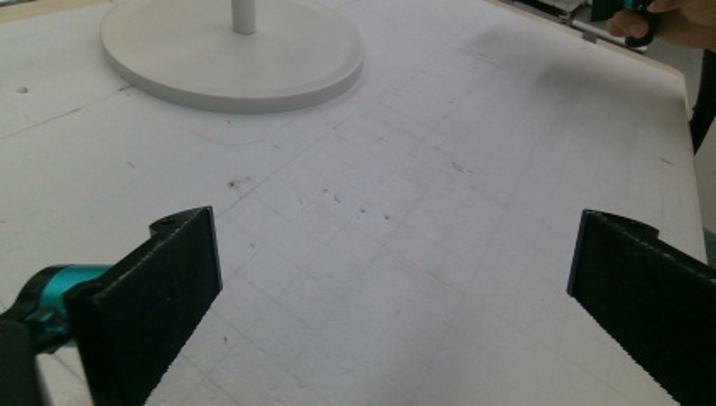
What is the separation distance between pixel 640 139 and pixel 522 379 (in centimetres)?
28.8

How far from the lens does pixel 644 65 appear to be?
1.556 feet

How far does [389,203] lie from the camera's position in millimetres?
221

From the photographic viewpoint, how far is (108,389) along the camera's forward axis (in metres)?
0.060

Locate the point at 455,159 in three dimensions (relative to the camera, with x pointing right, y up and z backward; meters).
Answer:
(0.069, 0.031, -0.263)

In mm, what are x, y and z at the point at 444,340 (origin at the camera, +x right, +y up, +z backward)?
(40, -63, -168)

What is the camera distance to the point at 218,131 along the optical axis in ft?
0.783

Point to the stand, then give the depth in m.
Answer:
(232, 53), 0.288 m

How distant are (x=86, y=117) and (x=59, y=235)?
0.307 ft

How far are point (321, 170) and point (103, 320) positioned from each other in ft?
0.586

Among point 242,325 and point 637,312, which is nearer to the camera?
point 637,312

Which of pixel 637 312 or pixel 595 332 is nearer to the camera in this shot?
pixel 637 312

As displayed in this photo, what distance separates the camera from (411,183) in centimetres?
23.7

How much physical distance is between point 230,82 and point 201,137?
2.13 inches

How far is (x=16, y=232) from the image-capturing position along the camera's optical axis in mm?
166

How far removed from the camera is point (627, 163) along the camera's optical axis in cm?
30.2

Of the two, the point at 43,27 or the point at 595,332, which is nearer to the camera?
the point at 595,332

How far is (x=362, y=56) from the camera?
0.324 m
